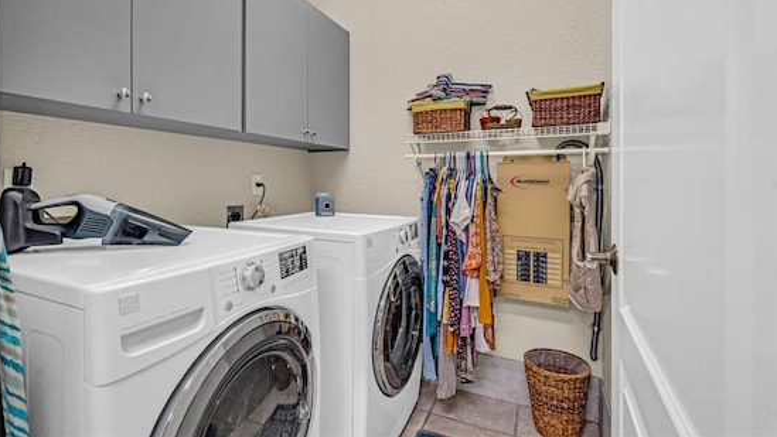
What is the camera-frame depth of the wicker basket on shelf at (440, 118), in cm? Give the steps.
Edge pixels: (411, 118), (470, 114)
True span parallel to the image plane ≈ 32.0 cm
Span in pixels = √((470 - 411)² + (118 - 114)²) = 59 px
Focal length ≈ 390 px
Distance from the camera = focal length × true span / span in pixels = 390 × 32.0 / 59 = 211.5 cm
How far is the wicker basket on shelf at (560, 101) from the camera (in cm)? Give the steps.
Edge pixels: (527, 101), (603, 93)
True span parallel to the image plane ≈ 35.8 cm
Span in pixels = √((603 - 527)² + (101 - 93)²) = 76 px
Distance from the camera = focal length × true span / span in pixels = 390 × 35.8 / 76 = 183.7 cm
